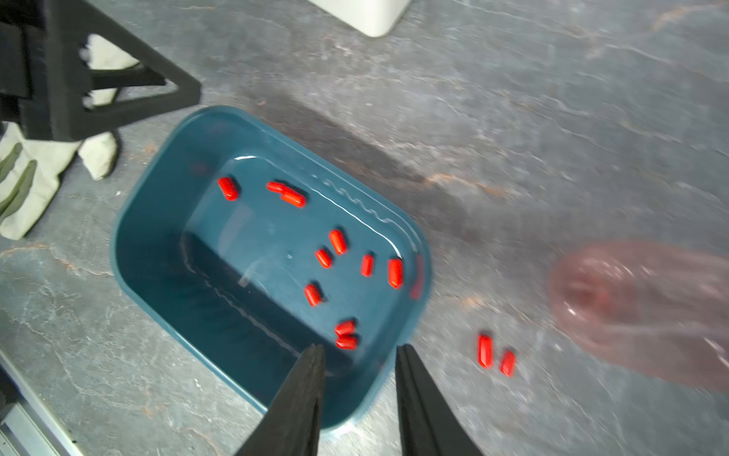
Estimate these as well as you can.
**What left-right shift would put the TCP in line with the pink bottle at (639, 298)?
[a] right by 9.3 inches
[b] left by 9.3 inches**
[a] right by 9.3 inches

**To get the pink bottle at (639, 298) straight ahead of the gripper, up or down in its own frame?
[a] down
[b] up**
[a] down

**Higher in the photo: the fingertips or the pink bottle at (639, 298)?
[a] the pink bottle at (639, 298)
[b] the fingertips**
[a] the pink bottle at (639, 298)

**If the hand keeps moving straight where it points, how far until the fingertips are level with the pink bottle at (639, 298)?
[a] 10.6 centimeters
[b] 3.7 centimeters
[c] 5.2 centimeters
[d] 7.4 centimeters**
[a] 10.6 centimeters

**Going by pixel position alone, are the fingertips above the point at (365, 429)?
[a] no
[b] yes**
[b] yes

